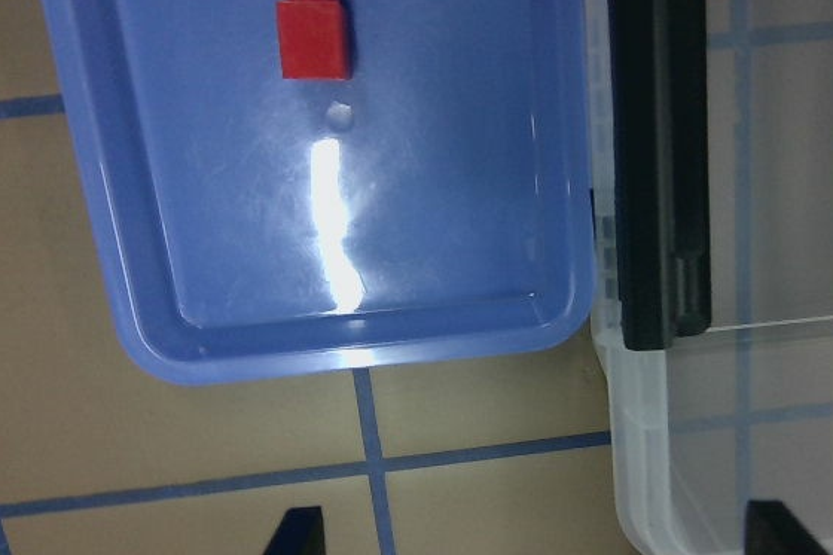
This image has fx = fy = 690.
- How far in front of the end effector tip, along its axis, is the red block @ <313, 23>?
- Approx. 19.8 cm.
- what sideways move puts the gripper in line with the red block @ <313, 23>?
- Left 9.5 cm.
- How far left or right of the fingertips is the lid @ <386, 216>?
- Left 6.7 cm.
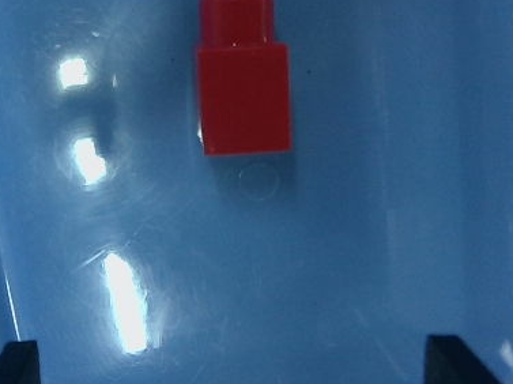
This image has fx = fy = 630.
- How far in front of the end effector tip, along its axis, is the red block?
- Approx. 6.1 cm.
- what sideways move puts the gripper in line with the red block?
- Right 0.9 cm.
